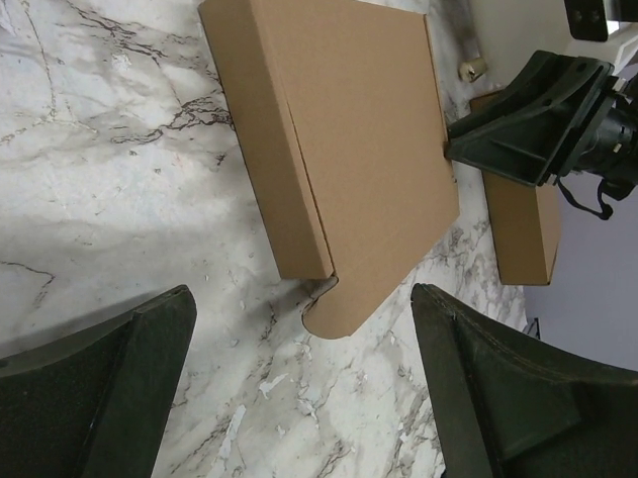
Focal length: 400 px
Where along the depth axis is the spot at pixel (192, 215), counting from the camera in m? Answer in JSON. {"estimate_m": 0.166}
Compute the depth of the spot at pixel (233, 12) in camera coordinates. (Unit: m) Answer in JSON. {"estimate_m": 0.162}
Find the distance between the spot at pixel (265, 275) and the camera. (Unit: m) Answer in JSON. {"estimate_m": 0.197}
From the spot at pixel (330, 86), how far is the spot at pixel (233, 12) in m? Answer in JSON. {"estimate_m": 0.055}
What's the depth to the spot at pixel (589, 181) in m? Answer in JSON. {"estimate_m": 0.643}
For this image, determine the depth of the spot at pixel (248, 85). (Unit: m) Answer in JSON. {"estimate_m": 0.171}
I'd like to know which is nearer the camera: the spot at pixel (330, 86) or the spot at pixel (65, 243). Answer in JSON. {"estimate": "spot at pixel (65, 243)"}
